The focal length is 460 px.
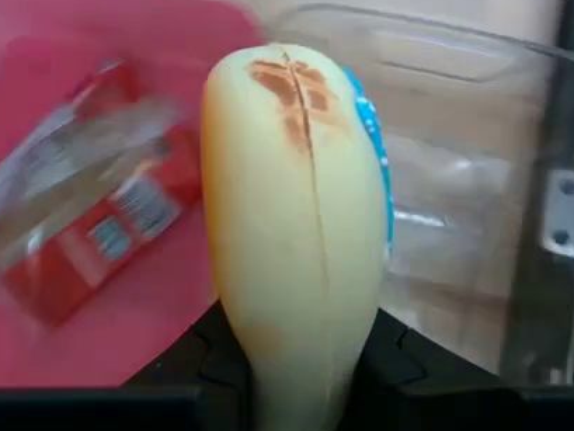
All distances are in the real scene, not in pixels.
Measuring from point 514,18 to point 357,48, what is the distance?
0.108 metres

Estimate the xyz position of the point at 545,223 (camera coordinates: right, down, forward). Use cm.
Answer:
(15.6, 0.5, 28.8)

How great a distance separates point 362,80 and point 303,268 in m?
0.265

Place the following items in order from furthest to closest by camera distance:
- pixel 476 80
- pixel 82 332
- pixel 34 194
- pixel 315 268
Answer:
pixel 476 80 → pixel 82 332 → pixel 34 194 → pixel 315 268

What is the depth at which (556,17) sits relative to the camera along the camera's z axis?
1.053ft

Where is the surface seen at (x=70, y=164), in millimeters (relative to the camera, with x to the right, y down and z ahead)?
(-128, -30, 260)

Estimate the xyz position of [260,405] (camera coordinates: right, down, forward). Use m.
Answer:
(-0.005, 0.032, 0.076)

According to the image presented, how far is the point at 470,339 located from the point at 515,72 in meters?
0.179

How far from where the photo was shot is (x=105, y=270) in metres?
0.275

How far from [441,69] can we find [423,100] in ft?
0.082

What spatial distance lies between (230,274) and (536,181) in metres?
0.291

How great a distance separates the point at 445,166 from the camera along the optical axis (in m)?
0.309

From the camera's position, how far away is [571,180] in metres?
0.291

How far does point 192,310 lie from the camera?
0.293 metres

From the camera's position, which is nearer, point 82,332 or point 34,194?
point 34,194

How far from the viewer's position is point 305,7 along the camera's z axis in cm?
31.4

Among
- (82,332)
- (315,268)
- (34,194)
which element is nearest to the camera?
(315,268)

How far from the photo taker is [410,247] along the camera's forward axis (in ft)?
0.998

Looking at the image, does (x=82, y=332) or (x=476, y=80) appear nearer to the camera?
(x=82, y=332)

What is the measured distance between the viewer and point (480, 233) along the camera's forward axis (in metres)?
0.307

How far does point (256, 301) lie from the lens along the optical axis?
7.1cm

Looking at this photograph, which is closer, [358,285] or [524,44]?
[358,285]

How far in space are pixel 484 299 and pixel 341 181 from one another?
269 mm
